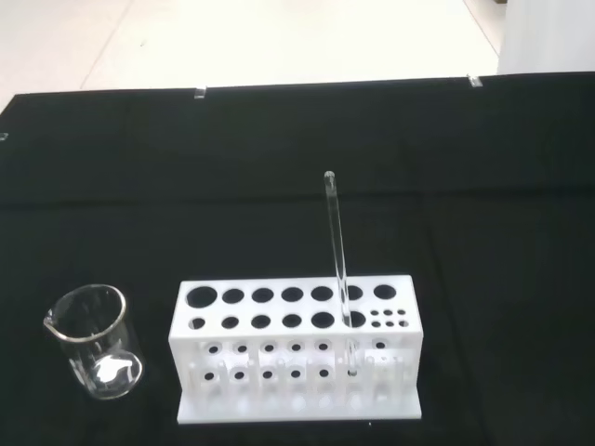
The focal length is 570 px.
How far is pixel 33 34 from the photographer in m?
2.858

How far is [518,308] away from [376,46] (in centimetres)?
215.9

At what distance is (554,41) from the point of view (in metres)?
1.466

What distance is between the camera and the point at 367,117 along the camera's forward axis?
960 mm

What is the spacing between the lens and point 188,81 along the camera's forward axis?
242.4 cm

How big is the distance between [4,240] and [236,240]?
30.7 centimetres

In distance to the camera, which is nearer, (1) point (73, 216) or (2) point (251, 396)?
(2) point (251, 396)

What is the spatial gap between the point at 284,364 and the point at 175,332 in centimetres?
10.3

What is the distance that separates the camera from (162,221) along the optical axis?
771mm

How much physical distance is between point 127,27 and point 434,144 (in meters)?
2.430

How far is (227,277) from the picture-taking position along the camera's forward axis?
2.255 feet

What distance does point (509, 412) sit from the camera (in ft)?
1.768

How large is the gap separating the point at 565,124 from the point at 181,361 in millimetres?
719

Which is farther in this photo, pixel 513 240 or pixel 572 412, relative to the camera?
pixel 513 240

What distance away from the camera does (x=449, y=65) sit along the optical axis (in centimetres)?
241.3

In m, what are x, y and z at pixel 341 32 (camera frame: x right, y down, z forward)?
(0.198, -0.913, 2.725)

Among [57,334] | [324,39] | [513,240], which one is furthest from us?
[324,39]

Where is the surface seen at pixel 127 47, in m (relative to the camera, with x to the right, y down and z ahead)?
(-0.814, -0.833, 2.704)

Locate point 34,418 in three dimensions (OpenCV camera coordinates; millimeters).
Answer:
(-256, 189, 554)

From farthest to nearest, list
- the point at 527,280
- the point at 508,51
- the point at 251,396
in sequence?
the point at 508,51 → the point at 527,280 → the point at 251,396

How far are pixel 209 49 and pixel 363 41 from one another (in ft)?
2.347

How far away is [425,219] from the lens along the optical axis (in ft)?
2.471

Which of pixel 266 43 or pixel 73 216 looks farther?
pixel 266 43
